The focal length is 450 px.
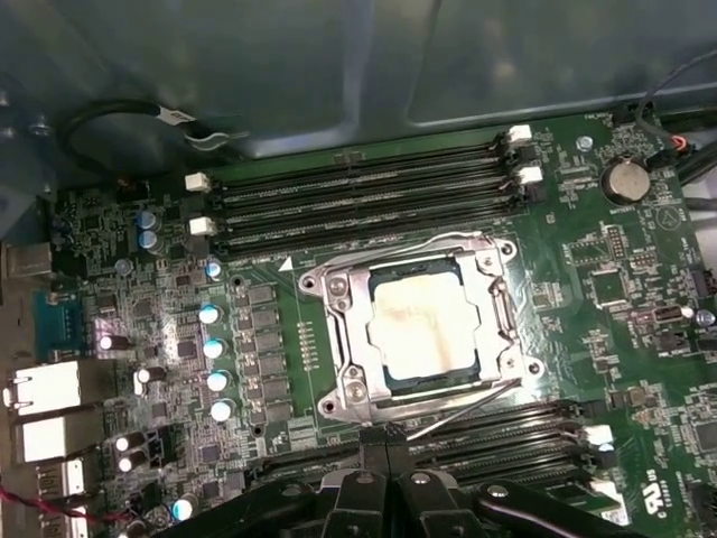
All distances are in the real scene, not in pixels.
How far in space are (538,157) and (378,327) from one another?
0.117 m

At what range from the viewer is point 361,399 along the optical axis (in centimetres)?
19.3

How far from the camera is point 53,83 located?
13.9 centimetres

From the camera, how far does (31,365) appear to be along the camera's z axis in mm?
175

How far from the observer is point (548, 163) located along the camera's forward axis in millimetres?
219

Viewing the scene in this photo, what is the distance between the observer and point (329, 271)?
20.2 cm

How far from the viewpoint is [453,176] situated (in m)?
0.211

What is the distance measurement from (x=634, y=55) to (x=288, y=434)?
8.54 inches

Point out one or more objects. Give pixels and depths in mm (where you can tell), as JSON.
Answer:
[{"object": "thin wire lever", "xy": [477, 400]}, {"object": "square metal-framed socket", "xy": [336, 336], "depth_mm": 197}, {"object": "cpu", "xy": [422, 325], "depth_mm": 195}]

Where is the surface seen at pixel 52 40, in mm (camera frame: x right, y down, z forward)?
(-86, -65, 124)

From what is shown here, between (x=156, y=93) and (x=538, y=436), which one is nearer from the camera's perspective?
(x=156, y=93)

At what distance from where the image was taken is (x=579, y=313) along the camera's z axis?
207mm

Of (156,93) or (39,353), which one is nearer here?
(156,93)

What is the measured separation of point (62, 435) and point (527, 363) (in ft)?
0.626

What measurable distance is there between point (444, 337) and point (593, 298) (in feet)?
0.251

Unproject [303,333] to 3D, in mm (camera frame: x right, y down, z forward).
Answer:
(-24, 27, 200)

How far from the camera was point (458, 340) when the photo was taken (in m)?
0.195

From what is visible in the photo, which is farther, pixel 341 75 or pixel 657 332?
pixel 657 332
